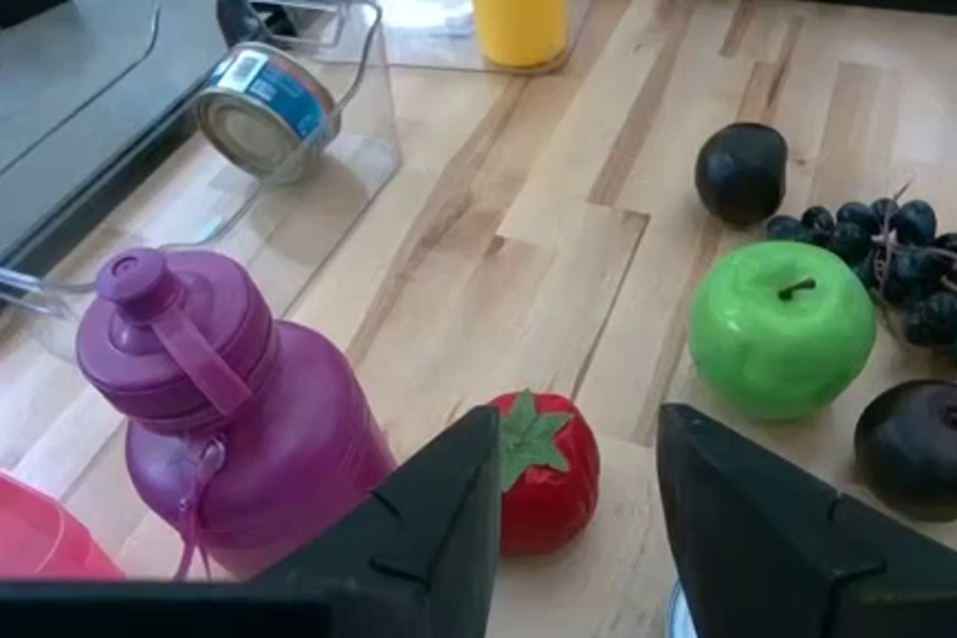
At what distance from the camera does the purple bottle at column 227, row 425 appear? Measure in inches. 7.6 inches
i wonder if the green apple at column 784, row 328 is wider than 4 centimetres Yes
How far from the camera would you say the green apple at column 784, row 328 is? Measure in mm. 295 millimetres
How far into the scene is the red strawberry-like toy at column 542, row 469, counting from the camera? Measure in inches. 10.8 inches
